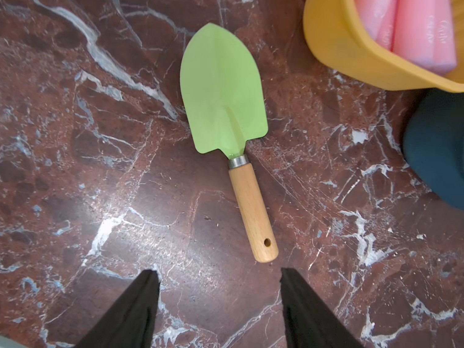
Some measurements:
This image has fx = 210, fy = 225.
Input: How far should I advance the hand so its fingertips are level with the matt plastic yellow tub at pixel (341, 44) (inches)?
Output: About 4.5 inches.
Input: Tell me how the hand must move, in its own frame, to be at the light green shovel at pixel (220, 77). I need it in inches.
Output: Right by 0.1 inches, up by 2.7 inches and forward by 5.1 inches.
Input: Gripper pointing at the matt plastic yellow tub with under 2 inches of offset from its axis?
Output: Nope.
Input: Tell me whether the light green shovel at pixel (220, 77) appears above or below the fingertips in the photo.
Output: Above.
